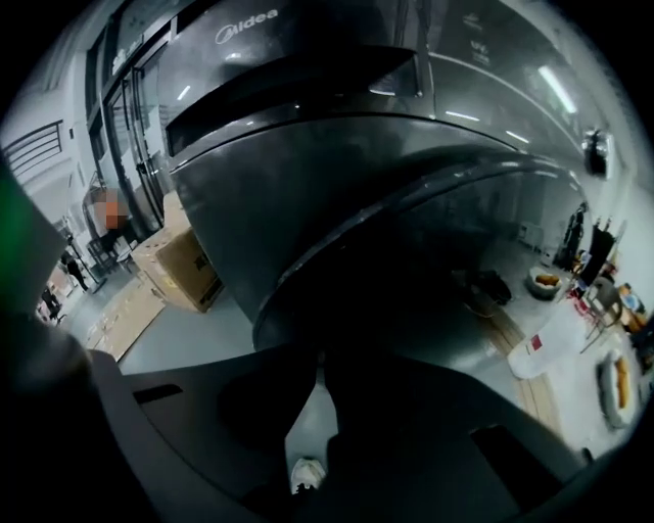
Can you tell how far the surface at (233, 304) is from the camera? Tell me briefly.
886 millimeters from the camera.

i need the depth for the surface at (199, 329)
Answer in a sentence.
It's roughly 735 millimeters from the lens.

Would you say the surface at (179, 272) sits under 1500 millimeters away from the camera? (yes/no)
Yes

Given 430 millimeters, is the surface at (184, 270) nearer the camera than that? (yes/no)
No

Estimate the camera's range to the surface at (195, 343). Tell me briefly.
Roughly 663 millimeters from the viewpoint.

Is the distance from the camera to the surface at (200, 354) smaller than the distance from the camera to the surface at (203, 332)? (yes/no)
Yes

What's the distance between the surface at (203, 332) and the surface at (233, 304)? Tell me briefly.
Around 246 millimeters.

